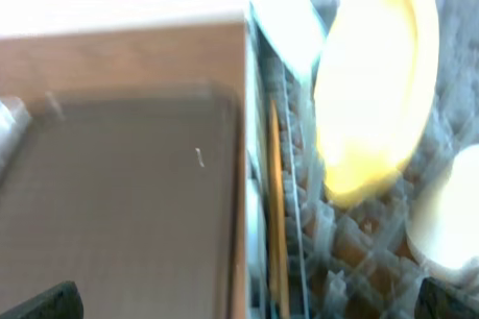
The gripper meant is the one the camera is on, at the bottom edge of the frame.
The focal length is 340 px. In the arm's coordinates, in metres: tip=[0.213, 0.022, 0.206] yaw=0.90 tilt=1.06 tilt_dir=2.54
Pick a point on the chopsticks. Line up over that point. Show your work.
Chopsticks: pixel (276, 198)
Going straight down, the gripper lands: below the image
Error right in the image ≈ 0.009 m
Error up in the image ≈ 0.159 m
Image right, in the arm's axes = (cos(yaw), sin(yaw)) = (cos(0.90), sin(0.90)) = (0.622, 0.783)
Image up, in the arm's axes = (-sin(yaw), cos(yaw)) = (-0.783, 0.622)
Move = error right × image right + error up × image up = 0.009 × (0.622, 0.783) + 0.159 × (-0.783, 0.622) = (-0.119, 0.106) m
New position = tip + move = (0.213, 0.022) + (-0.119, 0.106) = (0.094, 0.128) m
Length of the move = √((-0.119)² + 0.106²) = 0.159 m
Lined up before the move (within 0.02 m)? 0.159 ≥ 0.02, so no
